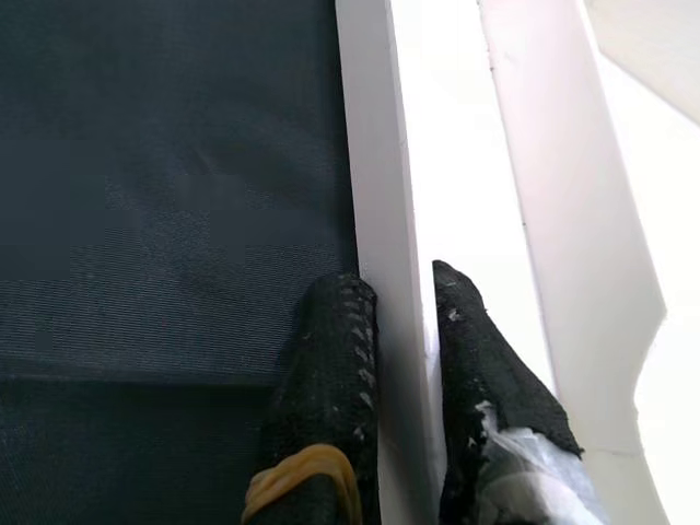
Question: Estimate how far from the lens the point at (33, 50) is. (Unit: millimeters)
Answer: 108 mm.

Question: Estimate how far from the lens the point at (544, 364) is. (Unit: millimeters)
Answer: 142 mm.

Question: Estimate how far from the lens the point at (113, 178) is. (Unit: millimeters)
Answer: 101 mm.

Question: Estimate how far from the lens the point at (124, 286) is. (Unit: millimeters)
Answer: 92 mm.

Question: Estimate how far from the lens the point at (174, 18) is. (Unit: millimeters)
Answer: 127 mm.

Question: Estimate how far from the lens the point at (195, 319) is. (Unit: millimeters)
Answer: 95 mm.

